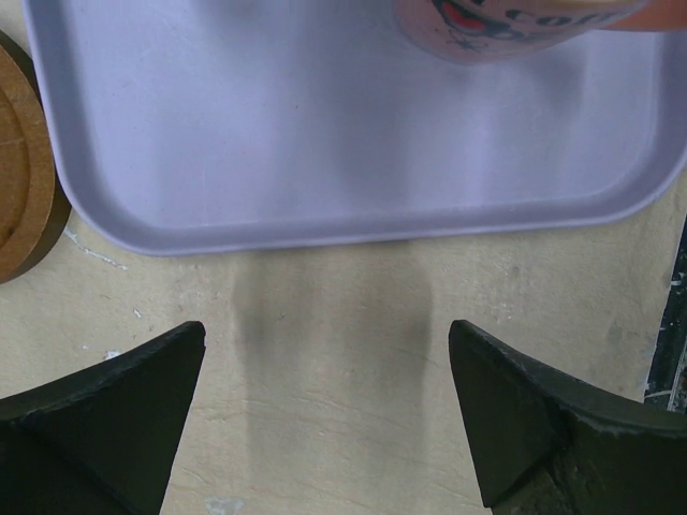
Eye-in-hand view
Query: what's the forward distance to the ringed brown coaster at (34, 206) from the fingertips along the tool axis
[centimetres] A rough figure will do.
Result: 4 cm.
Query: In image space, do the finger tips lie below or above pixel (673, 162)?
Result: Below.
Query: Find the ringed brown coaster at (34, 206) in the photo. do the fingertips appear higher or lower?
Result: Lower.
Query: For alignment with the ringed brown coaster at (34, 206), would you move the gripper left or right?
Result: Left.
